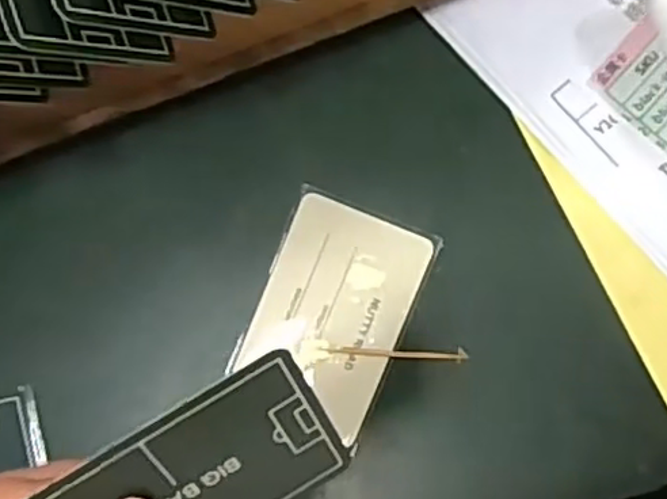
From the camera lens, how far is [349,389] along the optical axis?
1.008 feet

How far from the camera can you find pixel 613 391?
294mm

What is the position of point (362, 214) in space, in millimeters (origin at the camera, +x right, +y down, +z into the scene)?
(12, -12, 313)

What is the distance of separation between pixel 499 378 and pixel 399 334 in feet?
0.135

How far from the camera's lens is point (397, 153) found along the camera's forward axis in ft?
1.027

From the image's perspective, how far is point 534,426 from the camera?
30.0 cm

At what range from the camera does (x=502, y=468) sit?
0.988 ft

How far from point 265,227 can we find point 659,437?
0.546 feet

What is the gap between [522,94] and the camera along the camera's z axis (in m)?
0.305

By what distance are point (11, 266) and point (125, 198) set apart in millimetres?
54

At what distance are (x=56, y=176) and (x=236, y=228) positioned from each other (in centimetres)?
7.4

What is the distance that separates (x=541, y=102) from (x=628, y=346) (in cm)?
9.5

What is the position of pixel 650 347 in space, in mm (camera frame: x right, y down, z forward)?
(115, 36, 290)

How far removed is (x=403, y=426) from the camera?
30.6cm

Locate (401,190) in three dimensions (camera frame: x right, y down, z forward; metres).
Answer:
(0.026, -0.021, 0.311)

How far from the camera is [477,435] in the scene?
0.303 metres

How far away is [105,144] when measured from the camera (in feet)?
1.101

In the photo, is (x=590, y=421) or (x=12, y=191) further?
(x=12, y=191)

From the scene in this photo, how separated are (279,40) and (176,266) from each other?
0.094m

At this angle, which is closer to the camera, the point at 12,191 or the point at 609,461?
the point at 609,461

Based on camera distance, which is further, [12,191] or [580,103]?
[12,191]
